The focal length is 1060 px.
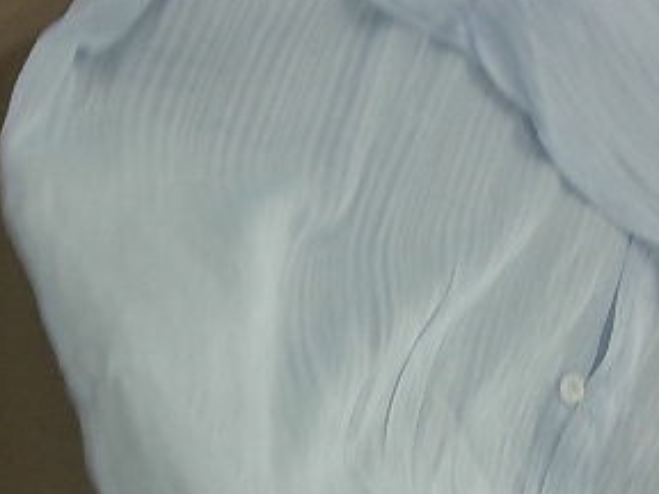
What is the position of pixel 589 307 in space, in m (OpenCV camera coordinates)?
(0.108, 0.025, 0.447)

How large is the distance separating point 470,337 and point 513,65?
0.110 metres

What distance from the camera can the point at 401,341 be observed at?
40.2 cm

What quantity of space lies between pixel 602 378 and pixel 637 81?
12.7 centimetres

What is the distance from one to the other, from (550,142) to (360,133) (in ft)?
0.291

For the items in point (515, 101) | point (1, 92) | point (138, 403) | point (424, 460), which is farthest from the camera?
point (515, 101)

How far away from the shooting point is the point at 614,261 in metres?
0.455

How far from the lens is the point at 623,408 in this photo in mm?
456

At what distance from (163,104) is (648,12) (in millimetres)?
222

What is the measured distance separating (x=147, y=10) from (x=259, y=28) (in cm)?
4.1

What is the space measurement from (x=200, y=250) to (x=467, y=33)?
0.142 metres

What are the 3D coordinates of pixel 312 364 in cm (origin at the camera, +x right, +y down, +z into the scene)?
(-0.6, 4.3, 38.3)

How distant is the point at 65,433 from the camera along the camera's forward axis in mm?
349

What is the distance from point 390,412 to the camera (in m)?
0.398

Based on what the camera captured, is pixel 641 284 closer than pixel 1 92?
No

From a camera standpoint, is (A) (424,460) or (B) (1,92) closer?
(B) (1,92)

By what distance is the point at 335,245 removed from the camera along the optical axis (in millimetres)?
394

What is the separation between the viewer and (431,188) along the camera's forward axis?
16.21 inches

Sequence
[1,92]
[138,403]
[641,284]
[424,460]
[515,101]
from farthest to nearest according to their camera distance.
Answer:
[641,284] → [515,101] → [424,460] → [1,92] → [138,403]

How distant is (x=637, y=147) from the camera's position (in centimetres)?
46.1

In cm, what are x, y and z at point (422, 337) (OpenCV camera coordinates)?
(3.5, 3.5, 40.6)

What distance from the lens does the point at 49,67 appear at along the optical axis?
13.62 inches

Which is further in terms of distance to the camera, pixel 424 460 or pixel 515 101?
pixel 515 101
